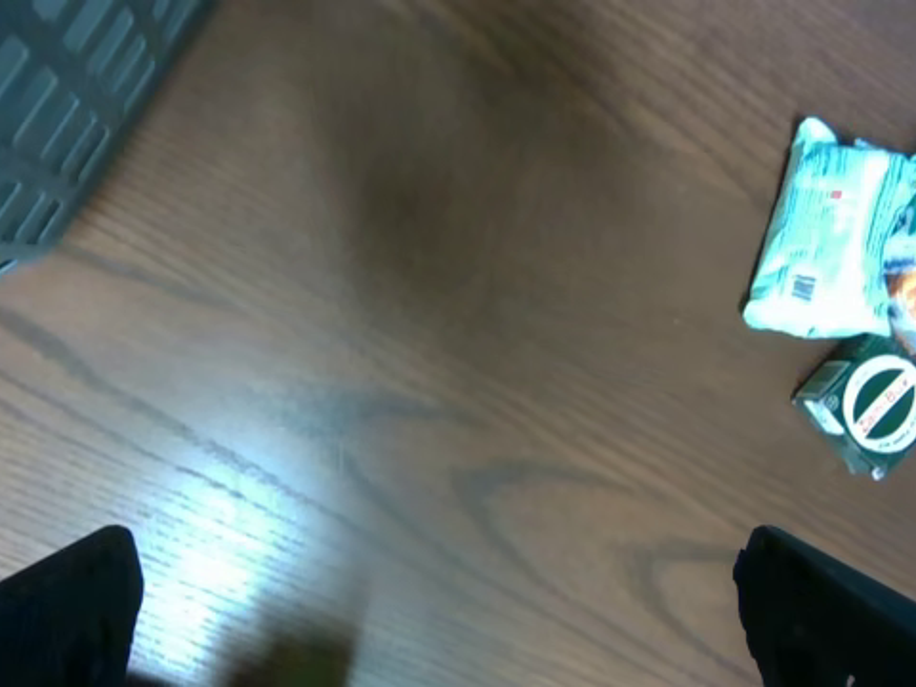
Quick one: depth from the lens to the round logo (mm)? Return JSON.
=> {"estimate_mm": 354}
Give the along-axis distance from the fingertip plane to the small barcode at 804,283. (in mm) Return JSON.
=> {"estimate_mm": 254}
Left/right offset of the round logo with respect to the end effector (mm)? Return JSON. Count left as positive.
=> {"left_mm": -260}
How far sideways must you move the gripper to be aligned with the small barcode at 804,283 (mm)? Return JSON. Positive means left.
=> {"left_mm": -206}
